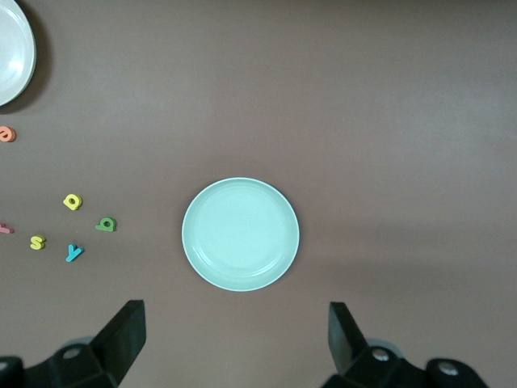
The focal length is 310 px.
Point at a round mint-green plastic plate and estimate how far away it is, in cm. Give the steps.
Location: (241, 230)
Opposite edges: (182, 234), (299, 234)
Apparent size = 299 - 182 = 117 px
Physical size ≈ 19.9 cm
Depth = focal length × physical size / apparent size = 310 × 19.9 / 117 = 52.7 cm
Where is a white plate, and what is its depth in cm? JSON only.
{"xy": [17, 38], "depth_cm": 50.2}
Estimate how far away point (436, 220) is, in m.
0.55
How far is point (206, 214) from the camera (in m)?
0.54
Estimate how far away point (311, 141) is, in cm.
52.9
